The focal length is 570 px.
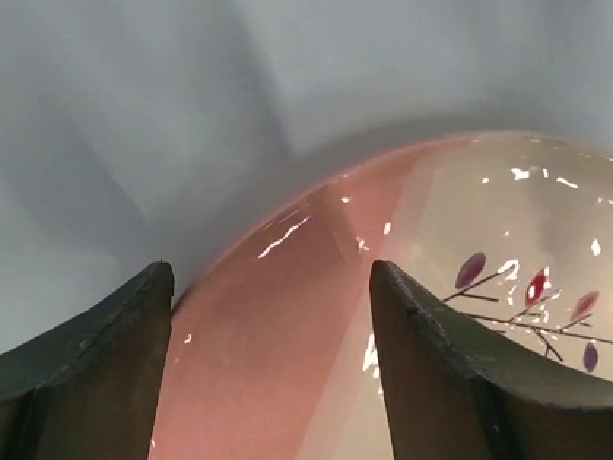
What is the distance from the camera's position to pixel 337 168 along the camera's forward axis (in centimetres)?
15.5

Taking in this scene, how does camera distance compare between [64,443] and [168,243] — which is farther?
[168,243]

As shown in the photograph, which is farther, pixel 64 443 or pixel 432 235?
pixel 432 235

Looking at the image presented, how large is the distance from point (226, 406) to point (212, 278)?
0.04m

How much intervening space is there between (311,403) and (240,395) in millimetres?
22

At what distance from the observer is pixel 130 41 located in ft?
0.43

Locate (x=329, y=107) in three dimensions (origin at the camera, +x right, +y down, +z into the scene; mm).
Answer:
(6, -32, 147)

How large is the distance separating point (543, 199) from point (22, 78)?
146 mm

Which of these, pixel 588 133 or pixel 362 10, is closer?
pixel 362 10

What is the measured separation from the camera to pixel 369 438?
0.602ft

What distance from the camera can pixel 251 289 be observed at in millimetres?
154

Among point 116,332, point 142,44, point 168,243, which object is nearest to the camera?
point 116,332

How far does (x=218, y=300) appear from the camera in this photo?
0.501 ft

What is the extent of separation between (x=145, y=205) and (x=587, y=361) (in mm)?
156

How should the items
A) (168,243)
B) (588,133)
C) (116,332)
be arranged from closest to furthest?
1. (116,332)
2. (168,243)
3. (588,133)

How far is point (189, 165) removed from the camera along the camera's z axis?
0.476 ft

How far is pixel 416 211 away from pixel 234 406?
77 mm

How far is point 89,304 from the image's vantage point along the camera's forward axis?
0.15 metres

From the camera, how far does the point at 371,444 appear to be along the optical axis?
18.4 cm

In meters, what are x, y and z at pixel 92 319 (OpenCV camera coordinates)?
(-0.039, 0.016, 0.102)

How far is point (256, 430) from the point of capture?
17.1 centimetres

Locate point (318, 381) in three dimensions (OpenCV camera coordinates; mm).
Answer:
(4, 44, 170)

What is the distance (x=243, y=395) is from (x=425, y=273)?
0.06 metres
